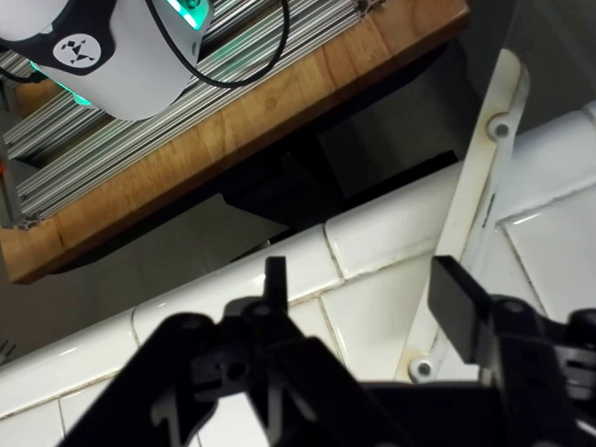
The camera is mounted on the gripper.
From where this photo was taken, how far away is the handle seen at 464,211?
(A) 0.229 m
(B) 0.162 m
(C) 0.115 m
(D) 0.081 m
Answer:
(A) 0.229 m
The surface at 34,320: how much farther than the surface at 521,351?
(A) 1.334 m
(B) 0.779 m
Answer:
(A) 1.334 m
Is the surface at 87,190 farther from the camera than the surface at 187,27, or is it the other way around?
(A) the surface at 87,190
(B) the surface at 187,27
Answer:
(A) the surface at 87,190
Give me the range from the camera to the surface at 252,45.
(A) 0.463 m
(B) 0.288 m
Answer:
(A) 0.463 m
